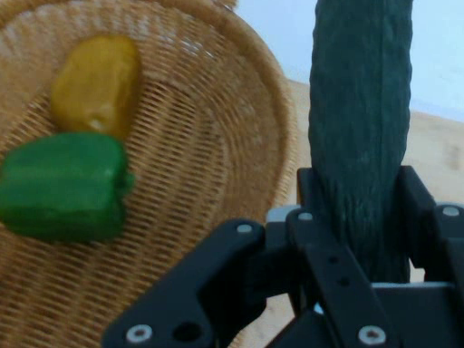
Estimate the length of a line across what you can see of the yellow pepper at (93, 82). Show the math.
Real size: about 5.7 cm
Opposite edges: (57, 77), (139, 90)
Size in pixels = sqrt((139 - 57)^2 + (90 - 77)^2) = 83 px
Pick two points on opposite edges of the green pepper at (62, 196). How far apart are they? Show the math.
Real size: about 7.1 cm
Opposite edges: (62, 133), (62, 240)
Size in pixels = 240 - 133 = 107 px
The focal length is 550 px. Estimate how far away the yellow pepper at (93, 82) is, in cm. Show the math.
Distance = focal length * real size / size in pixels = 550 * 5.7 / 83 = 37.8 cm
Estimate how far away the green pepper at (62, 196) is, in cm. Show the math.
Distance = focal length * real size / size in pixels = 550 * 7.1 / 107 = 36.5 cm
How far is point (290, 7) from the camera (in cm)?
50.9
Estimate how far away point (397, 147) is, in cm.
17.8
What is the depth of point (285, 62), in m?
0.482
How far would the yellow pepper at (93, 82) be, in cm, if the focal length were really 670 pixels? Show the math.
Distance = focal length * real size / size in pixels = 670 * 5.7 / 83 = 46.0 cm
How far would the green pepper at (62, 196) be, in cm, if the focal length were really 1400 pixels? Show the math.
Distance = focal length * real size / size in pixels = 1400 * 7.1 / 107 = 92.9 cm
